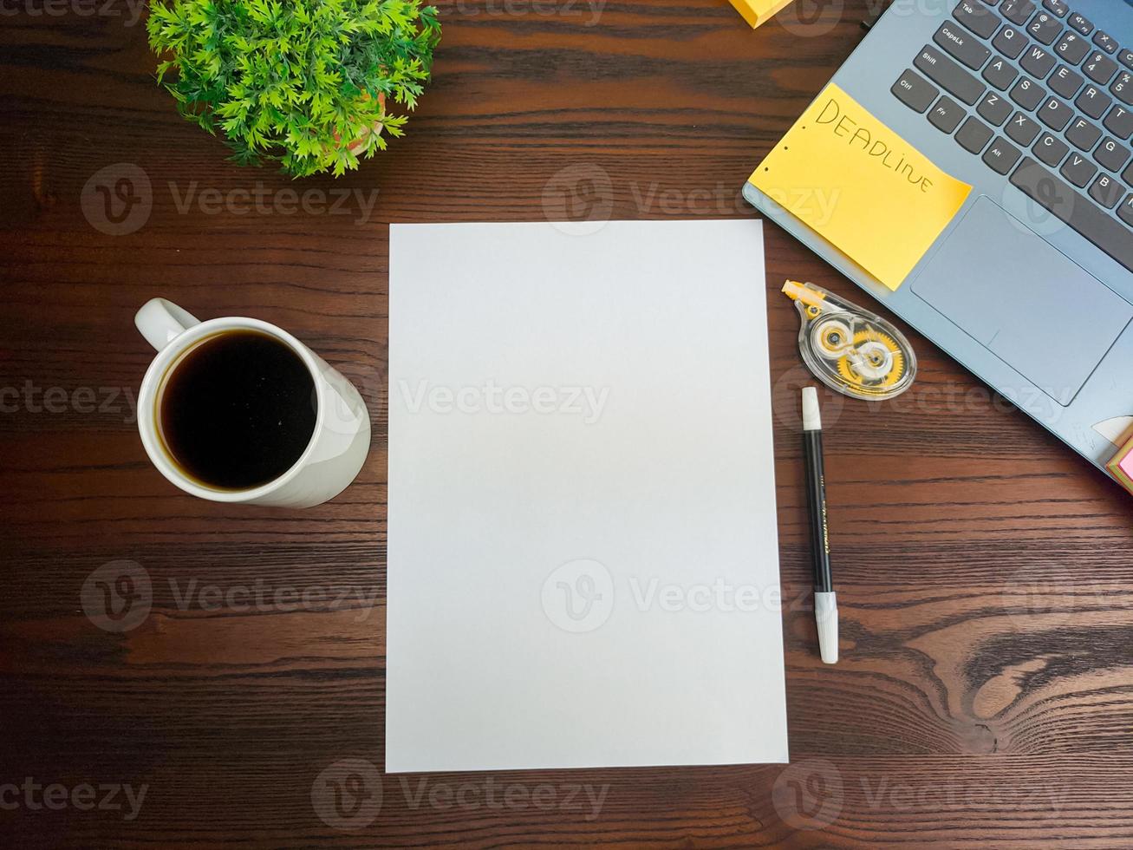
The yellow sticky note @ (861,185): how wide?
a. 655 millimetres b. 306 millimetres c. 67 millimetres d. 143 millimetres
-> c
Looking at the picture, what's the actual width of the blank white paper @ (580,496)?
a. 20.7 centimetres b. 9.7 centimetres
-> a
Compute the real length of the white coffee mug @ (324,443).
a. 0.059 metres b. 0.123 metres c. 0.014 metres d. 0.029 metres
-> b
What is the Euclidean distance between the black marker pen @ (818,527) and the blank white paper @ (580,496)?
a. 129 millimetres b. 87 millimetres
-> a
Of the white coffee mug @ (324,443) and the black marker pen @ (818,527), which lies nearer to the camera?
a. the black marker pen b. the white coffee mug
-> b
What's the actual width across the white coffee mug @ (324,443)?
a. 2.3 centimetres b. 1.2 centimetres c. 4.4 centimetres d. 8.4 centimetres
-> d
